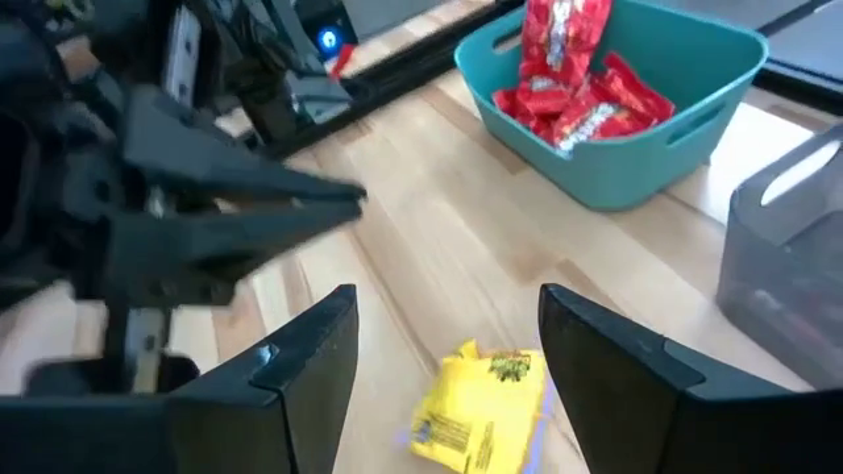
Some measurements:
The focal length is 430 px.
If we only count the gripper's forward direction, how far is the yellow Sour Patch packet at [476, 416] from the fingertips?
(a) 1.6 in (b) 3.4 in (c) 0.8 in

b

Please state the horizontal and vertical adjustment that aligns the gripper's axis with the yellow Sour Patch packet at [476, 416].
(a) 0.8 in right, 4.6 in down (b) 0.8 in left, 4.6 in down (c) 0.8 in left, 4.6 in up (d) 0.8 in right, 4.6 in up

a

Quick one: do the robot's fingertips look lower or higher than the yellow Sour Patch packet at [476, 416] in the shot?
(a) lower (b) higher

b

